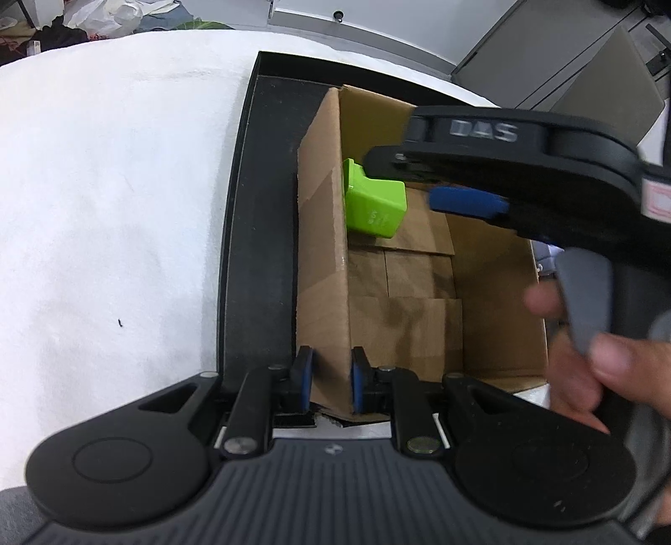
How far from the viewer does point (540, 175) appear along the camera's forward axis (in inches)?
2.98

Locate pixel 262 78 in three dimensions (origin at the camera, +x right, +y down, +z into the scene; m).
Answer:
(-0.079, -0.225, 0.293)

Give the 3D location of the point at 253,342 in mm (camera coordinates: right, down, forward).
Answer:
(-56, 45, 211)

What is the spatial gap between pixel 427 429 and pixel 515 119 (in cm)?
8.9

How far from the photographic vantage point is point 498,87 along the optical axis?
40.10 inches

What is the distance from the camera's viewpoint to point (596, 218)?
0.260 ft

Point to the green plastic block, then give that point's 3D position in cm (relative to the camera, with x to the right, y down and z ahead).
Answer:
(375, 206), at (2.9, -5.1, 21.4)

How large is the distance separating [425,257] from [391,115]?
0.422ft

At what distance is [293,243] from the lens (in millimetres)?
242

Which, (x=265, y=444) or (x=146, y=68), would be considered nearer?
(x=265, y=444)

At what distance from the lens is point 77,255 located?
0.586 feet

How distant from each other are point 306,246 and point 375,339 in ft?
0.31

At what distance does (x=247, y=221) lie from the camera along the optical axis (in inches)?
9.24

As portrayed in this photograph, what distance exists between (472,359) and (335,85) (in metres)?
0.33

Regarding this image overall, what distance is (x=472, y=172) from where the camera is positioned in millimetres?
99

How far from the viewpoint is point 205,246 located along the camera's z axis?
0.22 metres

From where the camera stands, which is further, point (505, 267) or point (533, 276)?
point (505, 267)

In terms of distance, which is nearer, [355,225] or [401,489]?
[401,489]
